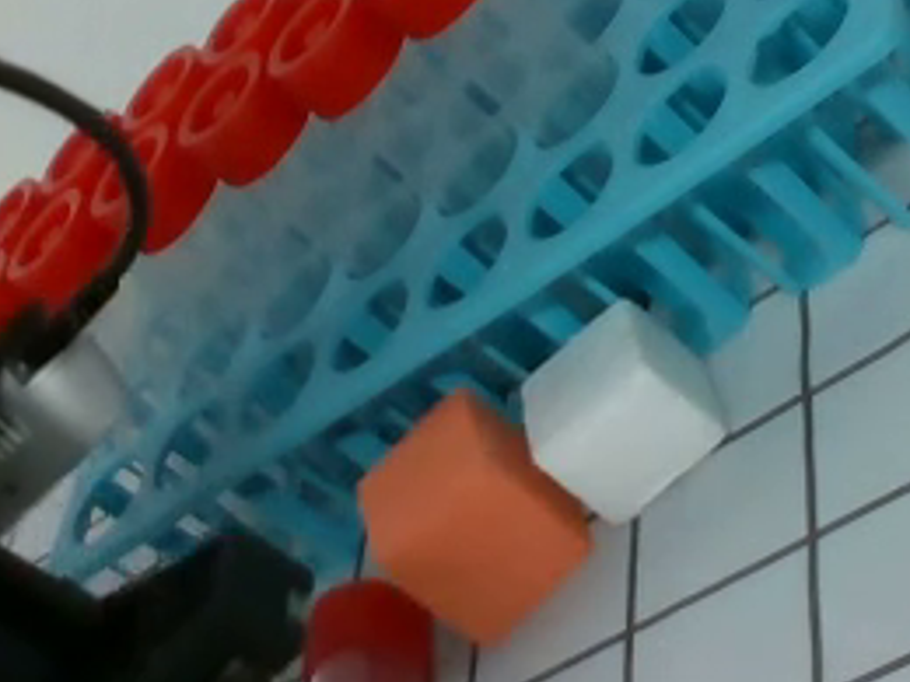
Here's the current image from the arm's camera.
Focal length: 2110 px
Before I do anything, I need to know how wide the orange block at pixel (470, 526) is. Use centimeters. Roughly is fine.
I'd put it at 4 cm.
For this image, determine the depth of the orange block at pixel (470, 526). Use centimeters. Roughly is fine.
Its depth is about 43 cm.
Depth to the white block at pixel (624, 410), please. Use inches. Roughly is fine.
17 in or so.
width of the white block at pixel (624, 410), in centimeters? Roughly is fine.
Something like 4 cm.
